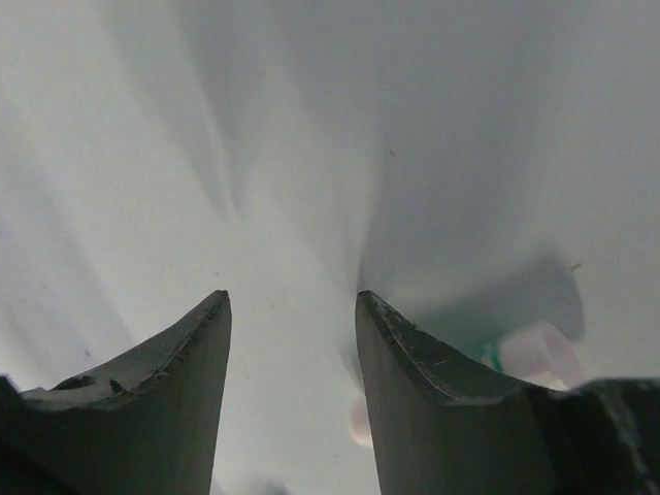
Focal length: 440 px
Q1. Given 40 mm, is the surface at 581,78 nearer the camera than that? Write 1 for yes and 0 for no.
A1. 0

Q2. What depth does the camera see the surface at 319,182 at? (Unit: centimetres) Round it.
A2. 13 cm or so.

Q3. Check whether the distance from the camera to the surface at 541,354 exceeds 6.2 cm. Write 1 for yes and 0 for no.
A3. 1

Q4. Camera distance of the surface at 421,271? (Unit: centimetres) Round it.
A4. Close to 13 cm.

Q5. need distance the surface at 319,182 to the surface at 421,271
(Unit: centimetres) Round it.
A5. ~4 cm

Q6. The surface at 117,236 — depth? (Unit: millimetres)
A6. The camera is 187 mm from the surface at 117,236.

